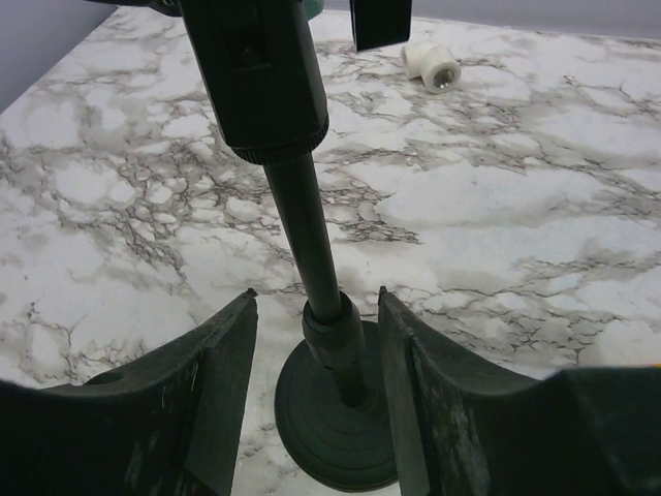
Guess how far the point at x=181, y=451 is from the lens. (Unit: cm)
7.4 centimetres
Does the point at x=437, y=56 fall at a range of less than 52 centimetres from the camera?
Yes
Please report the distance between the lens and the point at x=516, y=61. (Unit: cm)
44.9 centimetres
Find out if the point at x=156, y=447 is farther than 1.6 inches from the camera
Yes
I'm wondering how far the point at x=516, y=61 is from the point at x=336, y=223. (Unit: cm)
29.1 centimetres
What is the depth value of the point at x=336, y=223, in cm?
35.8 centimetres
